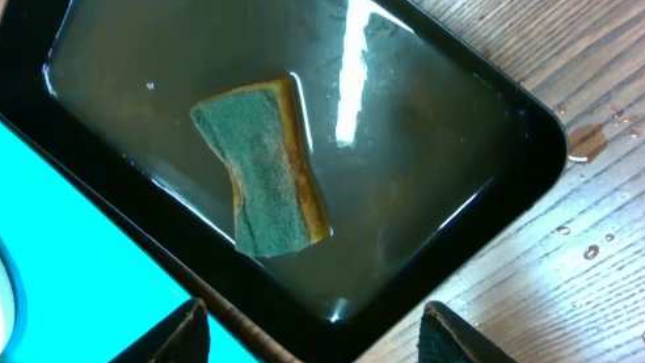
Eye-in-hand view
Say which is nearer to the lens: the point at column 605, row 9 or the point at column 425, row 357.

The point at column 425, row 357

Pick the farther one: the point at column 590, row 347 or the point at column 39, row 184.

The point at column 39, row 184

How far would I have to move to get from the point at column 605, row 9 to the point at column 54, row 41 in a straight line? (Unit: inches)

12.1 inches

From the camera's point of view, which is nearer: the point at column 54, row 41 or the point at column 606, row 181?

The point at column 606, row 181

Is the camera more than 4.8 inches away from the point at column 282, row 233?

Yes

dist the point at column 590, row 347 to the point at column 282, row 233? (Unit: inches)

7.4 inches

